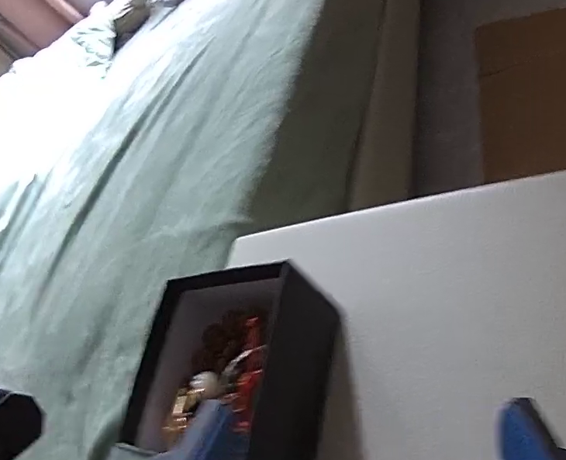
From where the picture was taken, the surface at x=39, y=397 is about 45.4 centimeters away.
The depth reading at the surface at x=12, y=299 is 70.3 centimeters.
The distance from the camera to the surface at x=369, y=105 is 68.7 centimeters.
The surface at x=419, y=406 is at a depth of 21.4 centimeters.
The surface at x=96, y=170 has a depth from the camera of 77.0 centimeters.
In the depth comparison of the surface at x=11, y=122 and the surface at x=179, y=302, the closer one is the surface at x=179, y=302.
